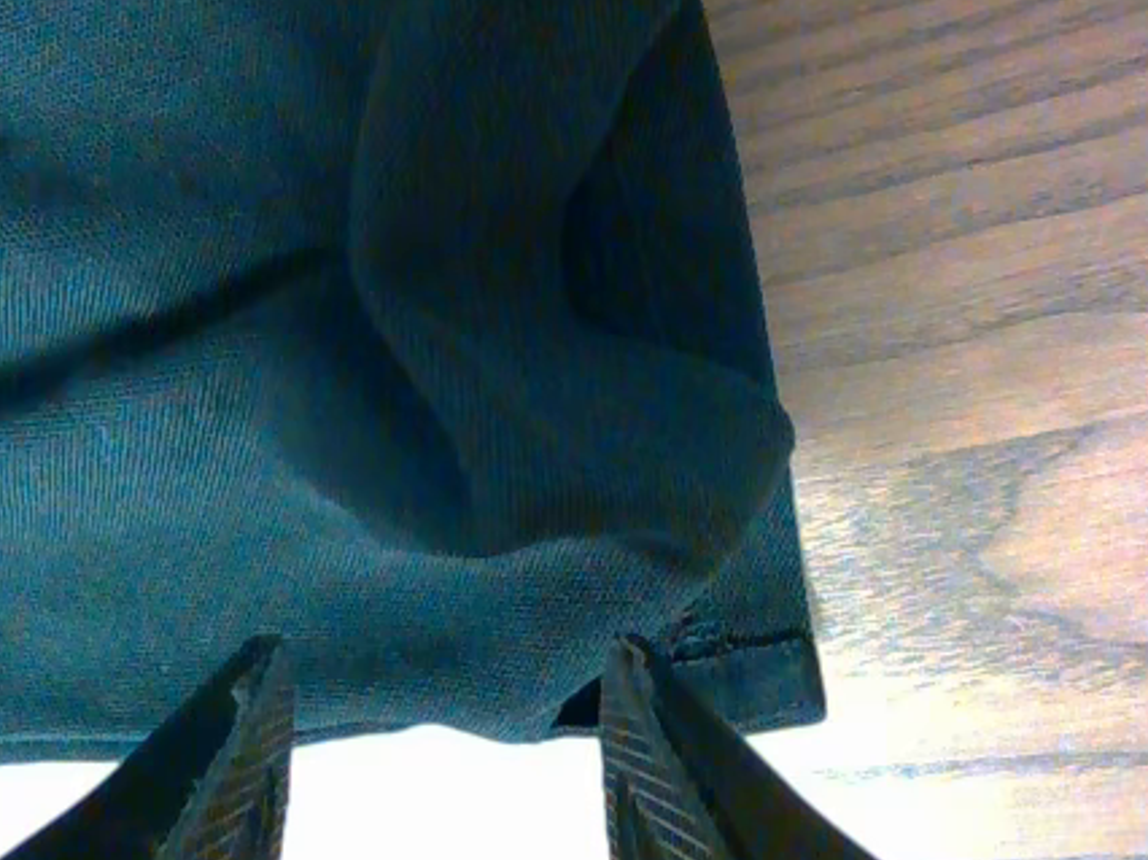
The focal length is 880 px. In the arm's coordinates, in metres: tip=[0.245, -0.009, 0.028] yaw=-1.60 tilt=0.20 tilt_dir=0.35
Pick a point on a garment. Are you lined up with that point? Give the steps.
Garment: at (176, 292)
Where the gripper would land: (462, 585)
Error right in the picture ~ -0.041 m
Error up in the picture ~ 0.040 m
Picture right, in the arm's axes = (cos(yaw), sin(yaw)) = (cos(-1.60), sin(-1.60)) = (-0.029, -1.000)
Picture up, in the arm's axes = (-sin(yaw), cos(yaw)) = (1.000, -0.029)
Move = error right * picture right + error up * picture up = -0.041 * (-0.029, -1.000) + 0.040 * (1.000, -0.029) = (0.041, 0.040) m
Target = tip + move = (0.245, -0.009) + (0.041, 0.040) = (0.286, 0.031) m
Distance to move = sqrt(0.041**2 + 0.040**2) = 0.057 m
Lined up (within 0.02 m)? 0.057 >= 0.02, so no
